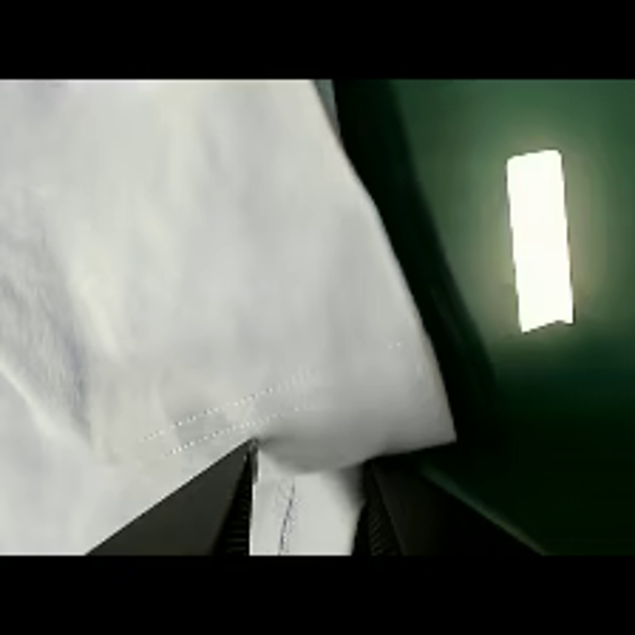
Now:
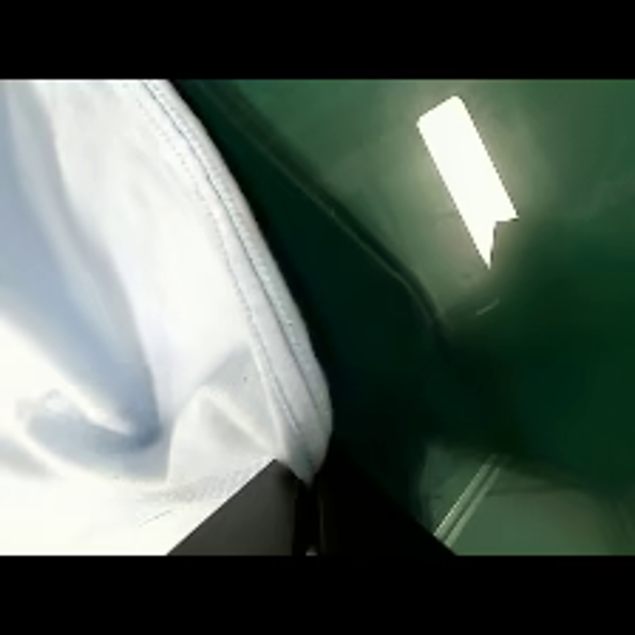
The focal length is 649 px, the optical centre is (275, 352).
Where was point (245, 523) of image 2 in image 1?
on the gripper
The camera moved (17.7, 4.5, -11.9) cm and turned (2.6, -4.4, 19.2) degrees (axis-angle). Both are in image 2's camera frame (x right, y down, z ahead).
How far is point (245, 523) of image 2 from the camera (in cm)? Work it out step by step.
Match in image 1: it moves with the camera, so can't triangulate
Depth ≈ 11.8 cm
